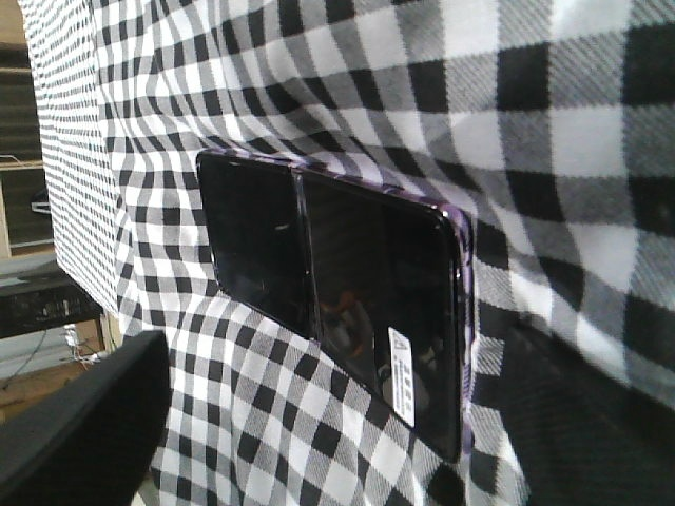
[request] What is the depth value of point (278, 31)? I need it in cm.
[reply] 13.3 cm
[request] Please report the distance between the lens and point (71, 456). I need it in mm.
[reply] 69 mm
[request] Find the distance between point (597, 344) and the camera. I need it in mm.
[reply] 91 mm
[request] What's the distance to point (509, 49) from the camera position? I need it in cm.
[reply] 8.1 cm
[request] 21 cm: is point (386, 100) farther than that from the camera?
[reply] no
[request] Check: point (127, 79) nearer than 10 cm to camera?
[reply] no
